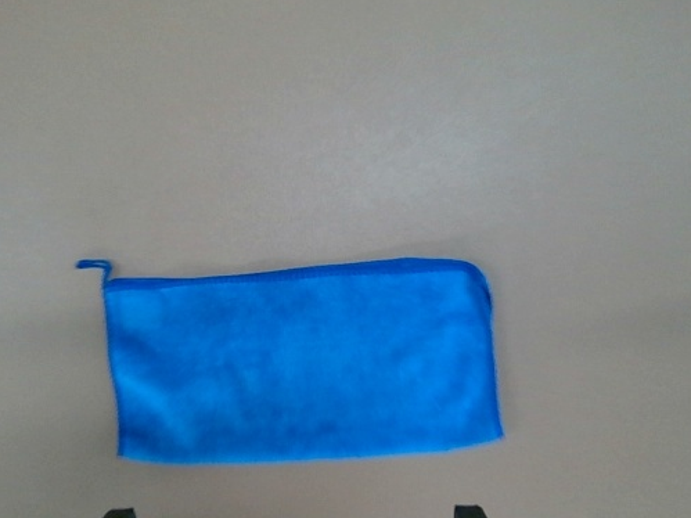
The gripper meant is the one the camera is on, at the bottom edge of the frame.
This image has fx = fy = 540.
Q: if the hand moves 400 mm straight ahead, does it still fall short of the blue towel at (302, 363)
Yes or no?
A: no
